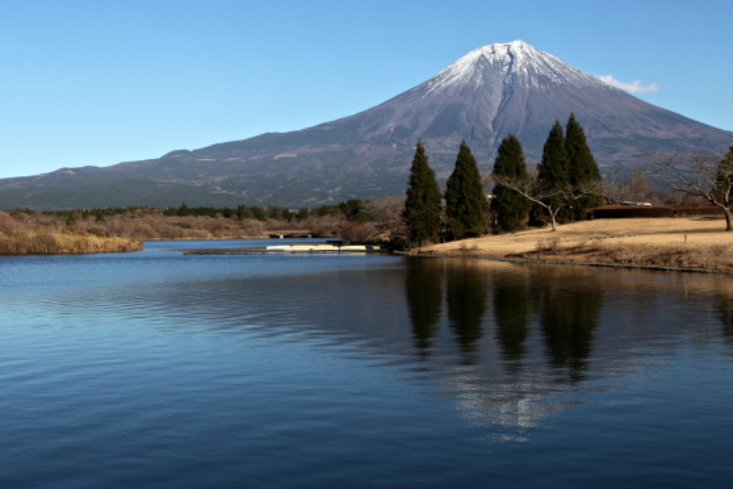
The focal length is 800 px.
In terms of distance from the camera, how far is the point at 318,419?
1397 cm

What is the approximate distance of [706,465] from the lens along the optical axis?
11404mm

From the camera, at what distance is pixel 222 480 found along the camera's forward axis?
1063cm

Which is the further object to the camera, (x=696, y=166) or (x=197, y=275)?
(x=696, y=166)

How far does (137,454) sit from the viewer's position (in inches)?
467

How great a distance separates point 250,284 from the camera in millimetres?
47235

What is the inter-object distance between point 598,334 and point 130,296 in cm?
2422

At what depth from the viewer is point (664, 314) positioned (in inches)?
1141

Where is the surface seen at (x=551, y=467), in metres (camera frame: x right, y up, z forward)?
(2.53, -3.06, 11.25)

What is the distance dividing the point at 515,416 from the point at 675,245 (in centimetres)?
4927

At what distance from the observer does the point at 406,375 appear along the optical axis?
18335 millimetres

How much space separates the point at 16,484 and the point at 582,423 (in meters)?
8.84

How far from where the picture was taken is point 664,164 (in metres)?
75.5

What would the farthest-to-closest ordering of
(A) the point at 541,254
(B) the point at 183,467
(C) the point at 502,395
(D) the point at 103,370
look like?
(A) the point at 541,254 > (D) the point at 103,370 > (C) the point at 502,395 > (B) the point at 183,467

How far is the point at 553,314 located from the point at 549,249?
40.0 m

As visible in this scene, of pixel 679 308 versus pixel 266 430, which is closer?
pixel 266 430

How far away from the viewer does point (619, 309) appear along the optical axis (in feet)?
101

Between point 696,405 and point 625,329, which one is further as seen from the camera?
point 625,329

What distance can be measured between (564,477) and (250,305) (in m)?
25.0

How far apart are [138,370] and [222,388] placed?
3.33m

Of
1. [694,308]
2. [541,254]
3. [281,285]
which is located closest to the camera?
[694,308]

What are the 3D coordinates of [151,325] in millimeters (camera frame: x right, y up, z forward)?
(-7558, -2848, 27851)

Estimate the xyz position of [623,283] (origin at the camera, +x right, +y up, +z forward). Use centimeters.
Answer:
(1370, -207, 4389)
